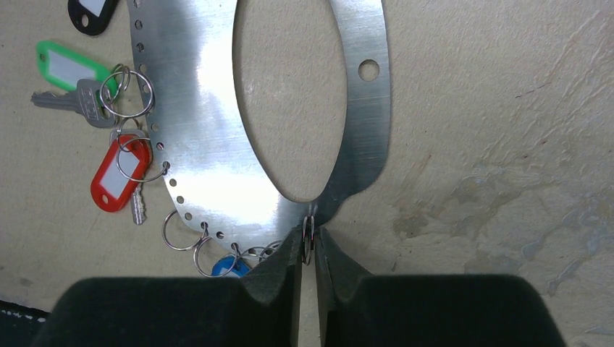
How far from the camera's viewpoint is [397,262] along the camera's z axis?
155mm

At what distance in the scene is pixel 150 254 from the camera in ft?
0.58

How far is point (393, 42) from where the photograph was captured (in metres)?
0.14

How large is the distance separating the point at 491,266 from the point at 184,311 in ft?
0.51

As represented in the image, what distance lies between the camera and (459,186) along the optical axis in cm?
14.3

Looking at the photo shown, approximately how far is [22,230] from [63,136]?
2.76 inches

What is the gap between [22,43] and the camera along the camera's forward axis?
16.5 cm

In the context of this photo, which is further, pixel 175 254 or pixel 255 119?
pixel 175 254

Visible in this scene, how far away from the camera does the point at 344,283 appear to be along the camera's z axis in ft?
0.27

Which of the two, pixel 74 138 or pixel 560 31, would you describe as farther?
pixel 74 138

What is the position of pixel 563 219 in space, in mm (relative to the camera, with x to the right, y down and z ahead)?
(112, 19, 138)

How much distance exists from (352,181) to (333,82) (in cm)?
4.7

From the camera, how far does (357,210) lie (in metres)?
0.15

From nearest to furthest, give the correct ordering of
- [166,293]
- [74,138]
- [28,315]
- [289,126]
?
[166,293]
[289,126]
[74,138]
[28,315]

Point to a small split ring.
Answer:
[308, 223]

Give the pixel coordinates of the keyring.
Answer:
[122,174]

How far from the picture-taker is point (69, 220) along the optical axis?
0.18 metres

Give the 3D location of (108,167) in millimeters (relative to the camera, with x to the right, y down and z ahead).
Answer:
(-110, -6, 167)

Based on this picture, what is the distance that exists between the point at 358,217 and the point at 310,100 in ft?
0.20
